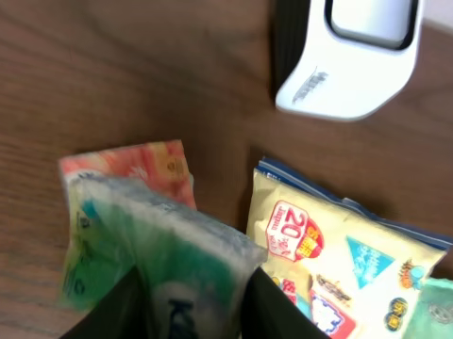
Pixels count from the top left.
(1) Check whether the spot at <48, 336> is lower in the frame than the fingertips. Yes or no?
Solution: Yes.
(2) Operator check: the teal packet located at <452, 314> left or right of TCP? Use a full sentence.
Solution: The teal packet located at <452, 314> is positioned to the gripper's right.
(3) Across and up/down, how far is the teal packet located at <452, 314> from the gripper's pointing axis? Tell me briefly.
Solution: You'd move 0.172 metres to the right and 0.100 metres down.
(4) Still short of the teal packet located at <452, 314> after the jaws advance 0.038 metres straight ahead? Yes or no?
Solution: Yes
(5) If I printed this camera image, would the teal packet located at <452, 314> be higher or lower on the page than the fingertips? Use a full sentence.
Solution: In the camera image, the teal packet located at <452, 314> appears lower than the fingertips.
